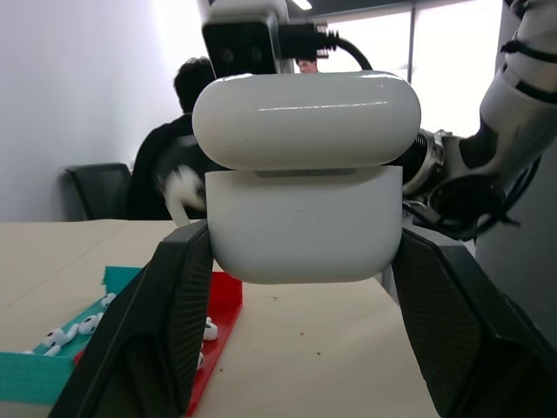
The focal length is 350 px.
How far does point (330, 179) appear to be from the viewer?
8.6cm

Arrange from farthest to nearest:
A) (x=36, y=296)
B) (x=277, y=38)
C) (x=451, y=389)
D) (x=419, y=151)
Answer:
(x=36, y=296)
(x=419, y=151)
(x=277, y=38)
(x=451, y=389)

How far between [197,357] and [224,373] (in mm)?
212

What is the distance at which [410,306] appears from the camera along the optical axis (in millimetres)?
85

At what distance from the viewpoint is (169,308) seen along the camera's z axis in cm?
6.3

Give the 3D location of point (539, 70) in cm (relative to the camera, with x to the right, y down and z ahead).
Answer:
(18.3, -9.8, 23.8)

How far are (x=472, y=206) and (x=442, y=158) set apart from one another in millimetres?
53

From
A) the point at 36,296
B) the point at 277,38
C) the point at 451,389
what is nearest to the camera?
the point at 451,389

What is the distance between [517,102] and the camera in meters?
0.25

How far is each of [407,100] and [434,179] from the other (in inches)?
9.91

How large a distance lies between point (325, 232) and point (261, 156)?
0.03 m

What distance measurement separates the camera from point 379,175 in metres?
0.09

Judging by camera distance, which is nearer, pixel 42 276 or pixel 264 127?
pixel 264 127

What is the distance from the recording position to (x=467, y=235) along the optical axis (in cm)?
32.9

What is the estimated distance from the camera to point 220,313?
348mm

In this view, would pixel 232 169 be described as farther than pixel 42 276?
No

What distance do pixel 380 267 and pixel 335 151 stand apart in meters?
0.03

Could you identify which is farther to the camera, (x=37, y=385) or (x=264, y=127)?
(x=37, y=385)

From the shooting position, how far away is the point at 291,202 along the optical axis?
86 mm

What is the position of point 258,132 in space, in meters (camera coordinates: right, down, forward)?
(-0.004, -0.017, 0.075)

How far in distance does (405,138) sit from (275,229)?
0.04 meters

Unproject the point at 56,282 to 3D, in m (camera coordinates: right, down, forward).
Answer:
(-0.283, 0.092, 0.435)

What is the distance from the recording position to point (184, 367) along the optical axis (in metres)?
0.07
